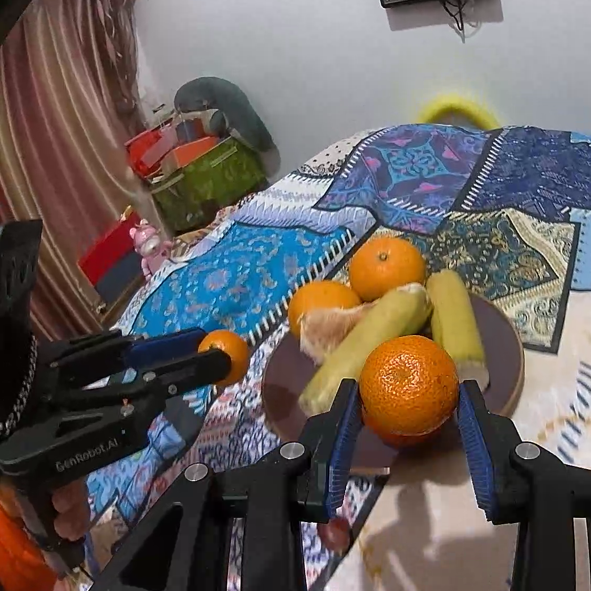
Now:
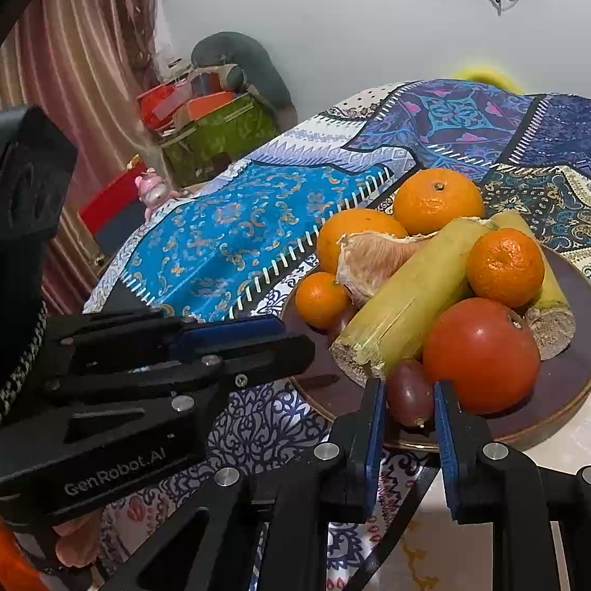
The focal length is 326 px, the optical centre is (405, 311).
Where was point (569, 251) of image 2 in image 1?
[505, 297]
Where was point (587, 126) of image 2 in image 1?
[538, 160]
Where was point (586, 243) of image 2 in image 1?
[522, 286]
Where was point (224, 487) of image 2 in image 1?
on the gripper
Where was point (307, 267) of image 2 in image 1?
[284, 328]
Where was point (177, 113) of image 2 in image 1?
[164, 160]
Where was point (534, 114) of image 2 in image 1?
[488, 154]
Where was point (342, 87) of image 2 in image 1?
[320, 126]
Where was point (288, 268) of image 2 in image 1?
[269, 331]
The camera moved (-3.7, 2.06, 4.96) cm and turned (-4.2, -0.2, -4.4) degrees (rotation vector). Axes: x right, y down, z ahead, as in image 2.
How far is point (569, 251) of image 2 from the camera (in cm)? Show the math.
Match in image 1: (505, 297)
Lens distortion: too large to triangulate
Estimated depth ≈ 23.0 cm
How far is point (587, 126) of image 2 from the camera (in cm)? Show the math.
Match in image 1: (538, 160)
Lens distortion: too large to triangulate
Estimated depth ≈ 33.8 cm
